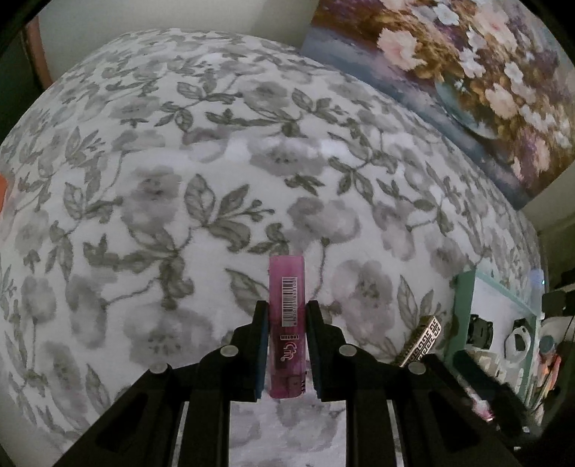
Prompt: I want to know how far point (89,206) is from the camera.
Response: approx. 15.9 cm

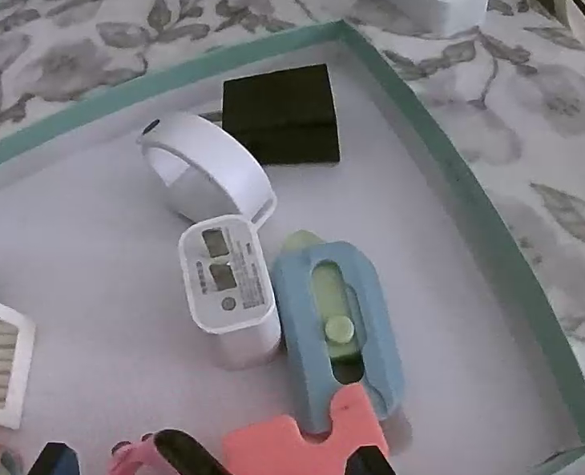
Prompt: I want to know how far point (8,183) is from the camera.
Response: approx. 24.3 cm

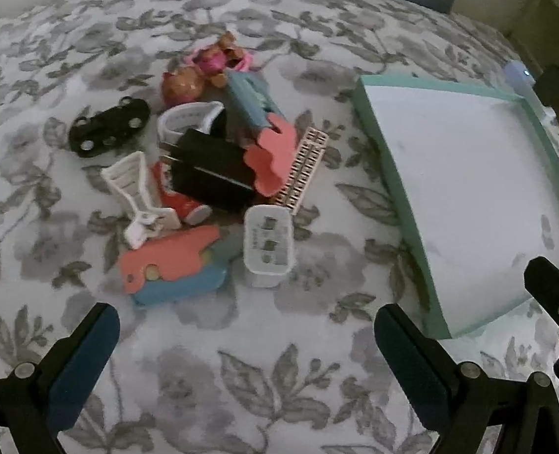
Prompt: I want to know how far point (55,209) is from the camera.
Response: approx. 20.1 cm

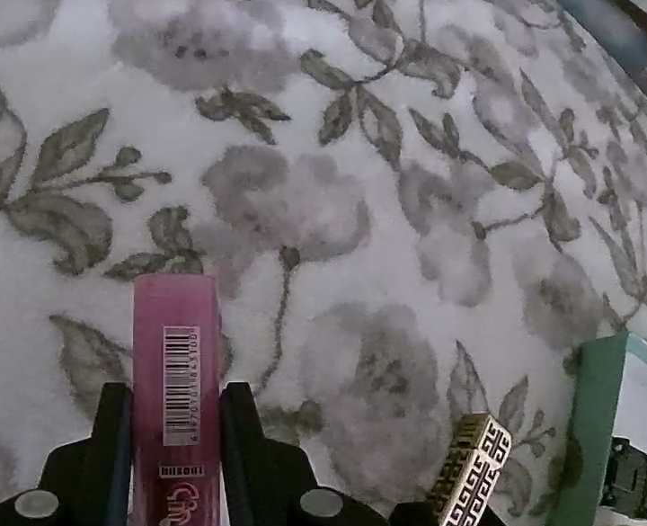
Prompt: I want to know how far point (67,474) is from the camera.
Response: approx. 8.4 cm

